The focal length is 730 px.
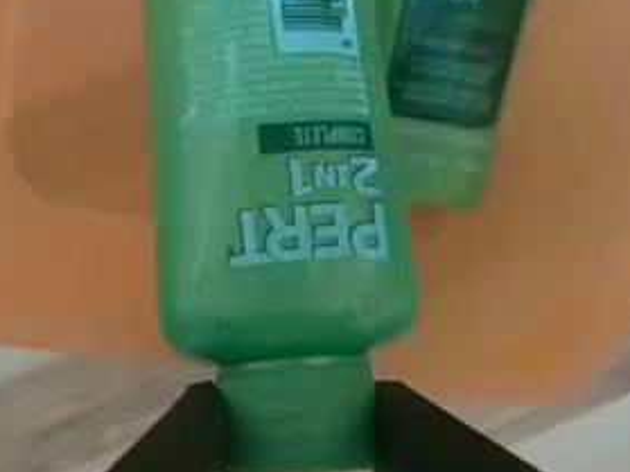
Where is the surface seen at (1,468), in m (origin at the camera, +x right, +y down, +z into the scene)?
(-0.083, 0.062, 0.183)

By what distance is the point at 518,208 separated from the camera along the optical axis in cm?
19.2

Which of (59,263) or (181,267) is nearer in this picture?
(181,267)

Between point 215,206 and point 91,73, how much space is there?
0.087 meters

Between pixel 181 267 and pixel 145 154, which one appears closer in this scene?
pixel 181 267

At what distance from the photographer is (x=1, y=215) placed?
6.76 inches

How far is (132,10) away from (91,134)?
3.0 cm

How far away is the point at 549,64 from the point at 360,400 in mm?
119

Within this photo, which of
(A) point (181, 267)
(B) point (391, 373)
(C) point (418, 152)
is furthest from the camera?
(B) point (391, 373)

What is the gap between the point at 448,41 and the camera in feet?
0.416

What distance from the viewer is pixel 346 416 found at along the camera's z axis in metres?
0.096

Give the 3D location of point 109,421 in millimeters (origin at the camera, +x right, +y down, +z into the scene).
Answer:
(-54, 49, 185)

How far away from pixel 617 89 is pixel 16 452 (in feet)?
0.583

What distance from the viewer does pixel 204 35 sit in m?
0.104

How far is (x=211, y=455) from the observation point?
0.079m

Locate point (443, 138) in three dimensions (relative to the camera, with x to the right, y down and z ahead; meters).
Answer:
(0.022, -0.017, 0.134)

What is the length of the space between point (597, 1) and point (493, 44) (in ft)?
0.226

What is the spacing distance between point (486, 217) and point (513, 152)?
1.7cm

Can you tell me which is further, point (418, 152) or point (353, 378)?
point (418, 152)

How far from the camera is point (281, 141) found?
0.331 ft

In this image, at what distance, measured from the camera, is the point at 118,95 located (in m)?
0.170

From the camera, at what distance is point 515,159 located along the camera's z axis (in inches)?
7.43

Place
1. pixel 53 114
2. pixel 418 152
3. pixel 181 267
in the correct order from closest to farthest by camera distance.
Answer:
pixel 181 267 → pixel 418 152 → pixel 53 114
